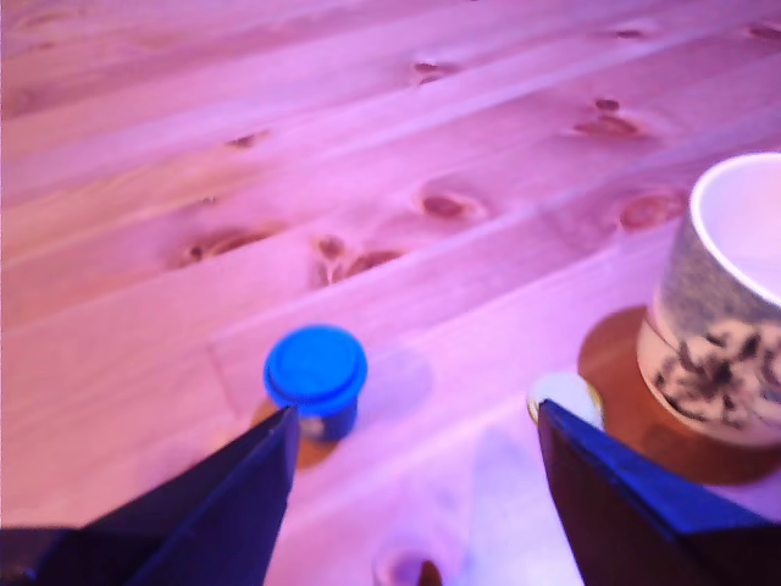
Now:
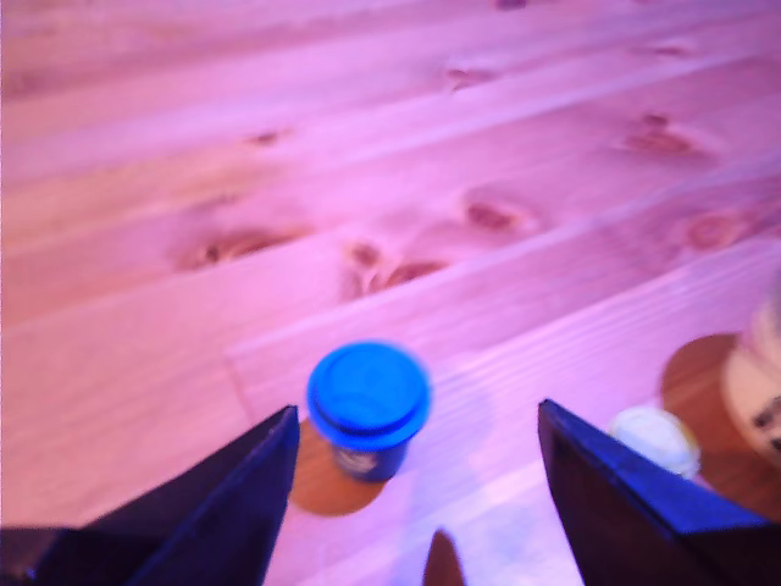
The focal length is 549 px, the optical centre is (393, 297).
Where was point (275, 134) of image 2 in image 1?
[253, 136]
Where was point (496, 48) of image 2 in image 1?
[461, 39]
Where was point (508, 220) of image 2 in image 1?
[460, 209]
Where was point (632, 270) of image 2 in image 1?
[568, 251]
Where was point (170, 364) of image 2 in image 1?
[161, 349]
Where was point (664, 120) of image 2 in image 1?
[616, 104]
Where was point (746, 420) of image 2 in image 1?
[647, 381]
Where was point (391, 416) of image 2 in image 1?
[330, 385]
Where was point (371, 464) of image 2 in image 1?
[321, 426]
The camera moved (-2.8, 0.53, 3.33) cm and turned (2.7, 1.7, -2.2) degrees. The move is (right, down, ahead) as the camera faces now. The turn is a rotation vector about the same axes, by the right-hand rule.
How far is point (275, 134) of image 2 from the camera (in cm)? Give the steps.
Same point in image 1: (253, 136)
Lens distortion: small
Without the rotation = (253, 136) rotated by (-2.7, -1.7, 2.2) degrees = (243, 157)
Shift in x = 243 − 275 = -32 px
Pixels from centre = 243 − 393 = -150 px
Depth = (focal length × move right − pixels from centre × move ahead) ÷ shift = (549 × (-2.8) − (-150) × 3.33) ÷ (-32) = (-1537.2 − (-499.5)) ÷ (-32) = -1037.7 ÷ (-32) = 32.4 cm
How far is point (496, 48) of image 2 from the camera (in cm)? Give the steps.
Same point in image 1: (461, 39)
Lens distortion: small
Without the rotation = (461, 39) rotated by (-2.7, -1.7, 2.2) degrees = (452, 73)
Shift in x = 452 − 496 = -44 px
Pixels from centre = 452 − 393 = 59 px
Depth = (focal length × move right − pixels from centre × move ahead) ÷ shift = (549 × (-2.8) − 59 × 3.33) ÷ (-44) = (-1537.2 − 196.47) ÷ (-44) = -1733.67 ÷ (-44) = 39.4 cm
